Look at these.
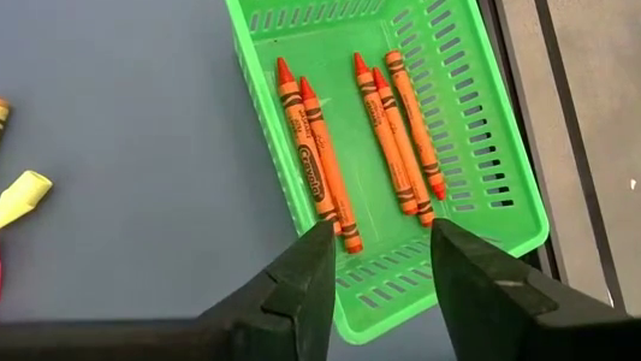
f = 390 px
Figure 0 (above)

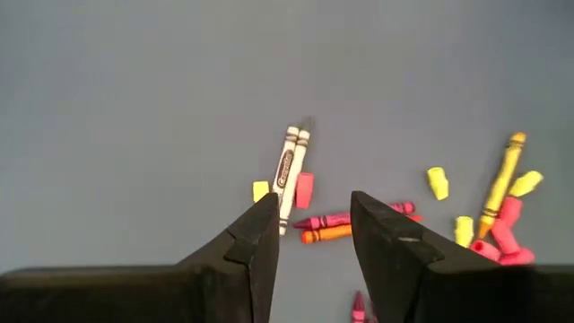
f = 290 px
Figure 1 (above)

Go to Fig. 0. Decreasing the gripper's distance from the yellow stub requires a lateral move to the left.
